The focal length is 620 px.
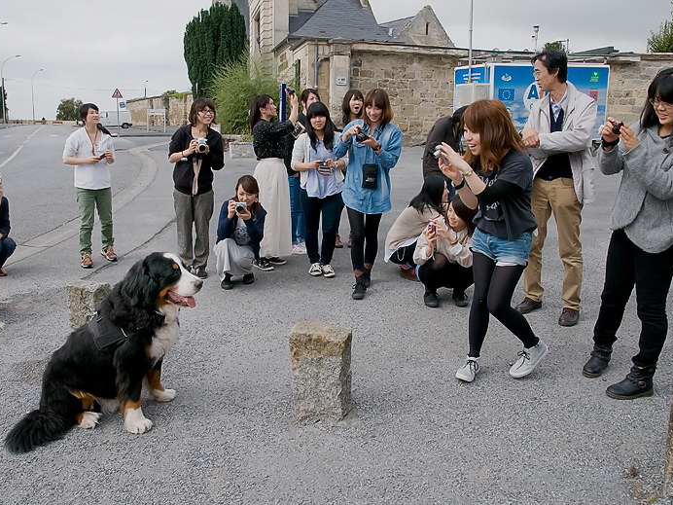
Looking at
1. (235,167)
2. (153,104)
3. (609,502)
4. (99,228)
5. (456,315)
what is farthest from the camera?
(153,104)

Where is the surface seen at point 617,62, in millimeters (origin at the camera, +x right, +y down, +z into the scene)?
(10645, -7197, 23377)

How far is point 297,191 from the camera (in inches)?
306

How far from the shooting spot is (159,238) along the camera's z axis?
28.1 feet

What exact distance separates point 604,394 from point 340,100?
19914 millimetres

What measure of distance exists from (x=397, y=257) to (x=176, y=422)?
3557 millimetres

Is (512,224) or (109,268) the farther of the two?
(109,268)

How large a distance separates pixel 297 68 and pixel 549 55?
786 inches

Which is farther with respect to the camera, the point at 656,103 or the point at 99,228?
the point at 99,228

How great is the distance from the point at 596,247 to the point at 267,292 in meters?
4.57

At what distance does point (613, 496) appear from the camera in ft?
9.61

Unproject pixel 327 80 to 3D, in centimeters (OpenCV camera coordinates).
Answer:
(-35, -648, 2315)

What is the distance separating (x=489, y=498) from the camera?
2926 millimetres

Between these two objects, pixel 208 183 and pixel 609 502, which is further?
pixel 208 183

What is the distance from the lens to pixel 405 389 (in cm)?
409

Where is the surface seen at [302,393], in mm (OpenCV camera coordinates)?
(-194, 815, 3556)

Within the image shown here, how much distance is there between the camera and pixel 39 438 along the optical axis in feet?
11.0

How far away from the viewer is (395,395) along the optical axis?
158 inches

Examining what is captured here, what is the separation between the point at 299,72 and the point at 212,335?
1999cm

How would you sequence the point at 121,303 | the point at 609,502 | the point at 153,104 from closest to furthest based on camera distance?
the point at 609,502, the point at 121,303, the point at 153,104

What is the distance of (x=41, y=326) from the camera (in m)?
5.24

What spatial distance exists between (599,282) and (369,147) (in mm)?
2943

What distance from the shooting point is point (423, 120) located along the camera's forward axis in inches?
971
